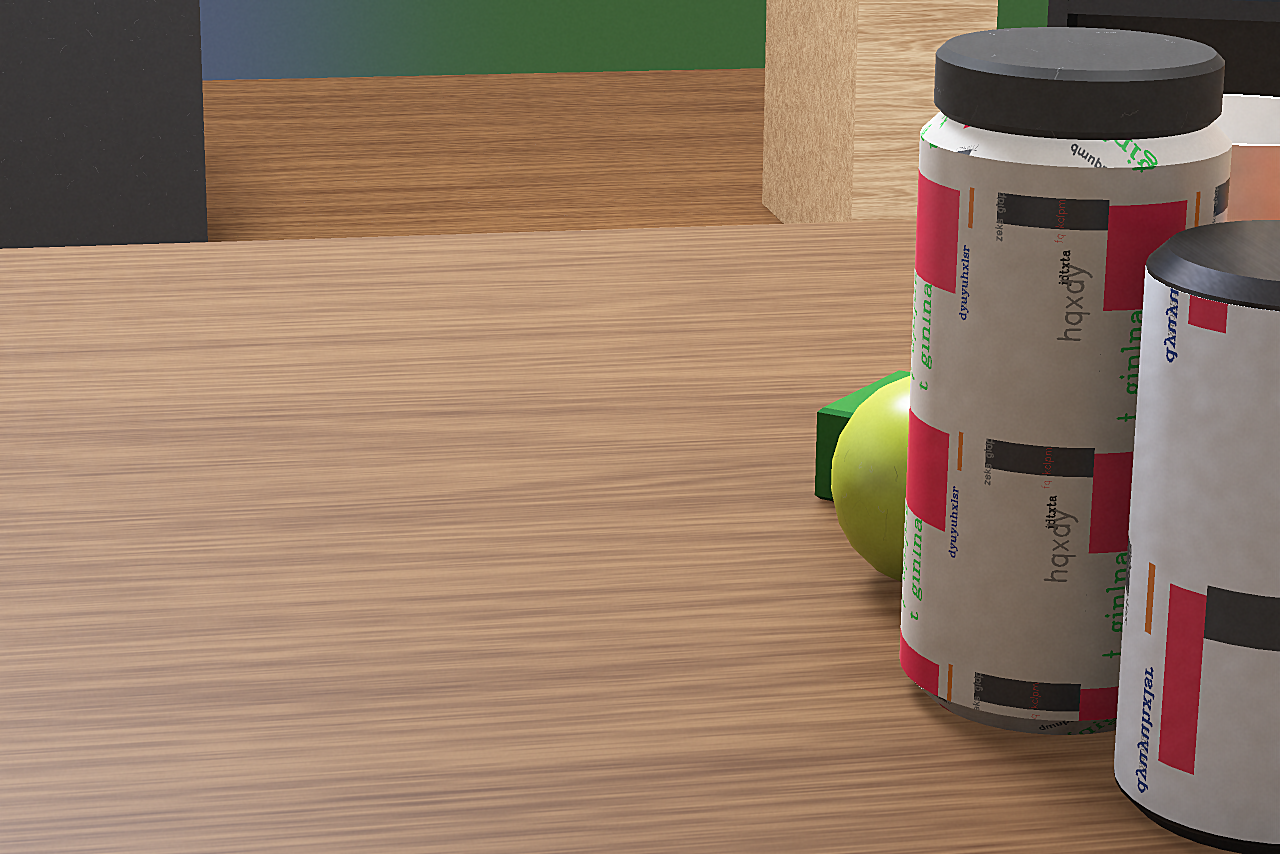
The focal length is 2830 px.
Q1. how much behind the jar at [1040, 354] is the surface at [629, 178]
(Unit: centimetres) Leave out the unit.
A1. 373.2

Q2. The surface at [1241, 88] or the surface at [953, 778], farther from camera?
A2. surface at [1241, 88]

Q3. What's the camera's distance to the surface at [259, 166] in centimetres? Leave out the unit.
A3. 440.6

